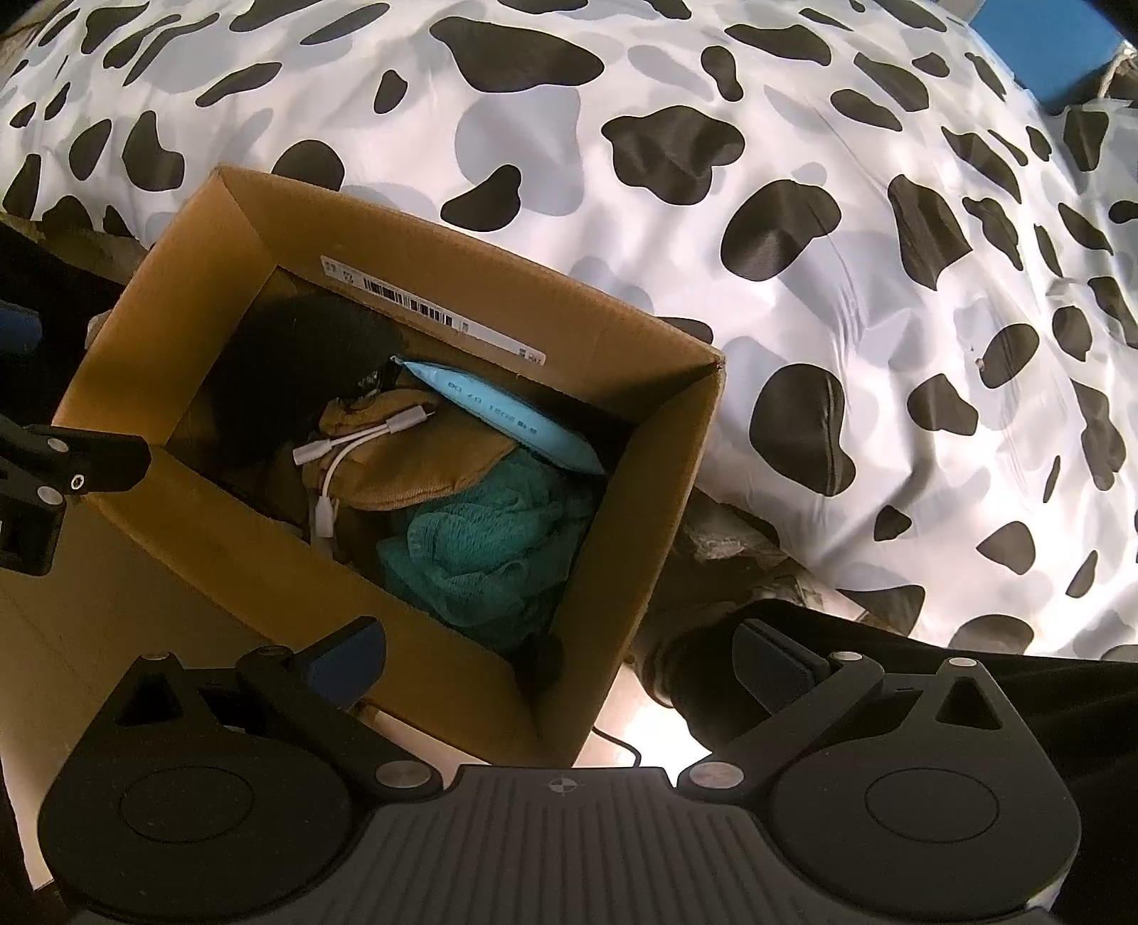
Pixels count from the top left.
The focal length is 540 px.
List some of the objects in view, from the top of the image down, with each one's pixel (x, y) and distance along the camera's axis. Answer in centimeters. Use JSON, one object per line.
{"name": "cardboard box", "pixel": [536, 330], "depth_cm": 21.9}
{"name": "black fabric item", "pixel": [271, 385], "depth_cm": 26.4}
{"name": "light blue packet", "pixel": [498, 408], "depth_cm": 25.6}
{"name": "brown fabric pouch", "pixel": [447, 453], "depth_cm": 25.0}
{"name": "teal mesh cloth", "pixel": [490, 559], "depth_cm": 23.5}

